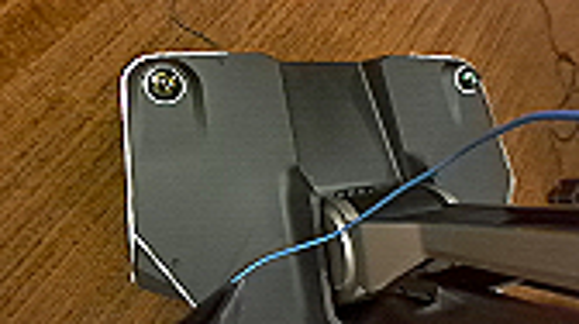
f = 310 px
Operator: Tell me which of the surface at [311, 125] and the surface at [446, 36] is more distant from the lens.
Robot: The surface at [446, 36]
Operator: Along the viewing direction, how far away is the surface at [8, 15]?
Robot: Approx. 618 mm
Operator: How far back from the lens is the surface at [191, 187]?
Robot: Approx. 401 mm
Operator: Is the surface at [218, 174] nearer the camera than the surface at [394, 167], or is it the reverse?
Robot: The surface at [218, 174]
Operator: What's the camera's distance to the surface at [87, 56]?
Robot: Approx. 657 mm
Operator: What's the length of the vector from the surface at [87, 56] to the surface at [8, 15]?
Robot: Approx. 154 mm
